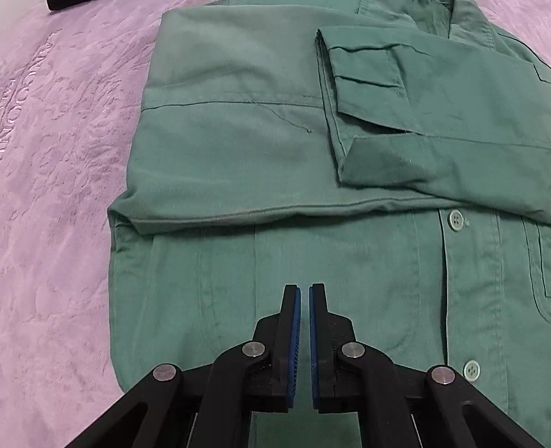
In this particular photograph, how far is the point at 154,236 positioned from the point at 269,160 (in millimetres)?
89

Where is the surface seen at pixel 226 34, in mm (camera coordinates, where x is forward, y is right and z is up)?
(194, -44, 153)

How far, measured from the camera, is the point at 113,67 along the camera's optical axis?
0.216 meters

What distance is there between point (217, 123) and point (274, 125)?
0.131ft

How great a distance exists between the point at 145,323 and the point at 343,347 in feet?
0.427

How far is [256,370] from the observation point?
8.1cm

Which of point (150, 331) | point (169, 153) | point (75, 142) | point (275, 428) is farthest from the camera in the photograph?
point (75, 142)

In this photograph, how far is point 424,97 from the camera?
7.33 inches

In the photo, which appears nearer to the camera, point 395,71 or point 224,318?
point 224,318

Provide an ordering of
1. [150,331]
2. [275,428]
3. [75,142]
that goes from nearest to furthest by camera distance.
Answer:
[275,428]
[150,331]
[75,142]

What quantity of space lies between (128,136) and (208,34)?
10.5cm

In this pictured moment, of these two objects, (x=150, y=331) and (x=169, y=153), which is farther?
(x=169, y=153)

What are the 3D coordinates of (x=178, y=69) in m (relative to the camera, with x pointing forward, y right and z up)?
(0.195, -0.080, 0.121)

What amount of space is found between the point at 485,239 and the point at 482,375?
0.101 metres

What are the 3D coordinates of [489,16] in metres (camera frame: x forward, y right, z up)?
(0.225, 0.278, 0.281)

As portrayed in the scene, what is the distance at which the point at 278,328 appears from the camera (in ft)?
0.327

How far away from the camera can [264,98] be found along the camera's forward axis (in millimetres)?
189

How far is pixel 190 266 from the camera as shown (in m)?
0.169

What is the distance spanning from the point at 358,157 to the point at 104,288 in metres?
0.198

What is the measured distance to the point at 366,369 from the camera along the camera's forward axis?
74 mm

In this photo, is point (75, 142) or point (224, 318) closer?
point (224, 318)

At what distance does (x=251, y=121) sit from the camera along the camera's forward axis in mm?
187

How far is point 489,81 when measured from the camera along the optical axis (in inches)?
7.35
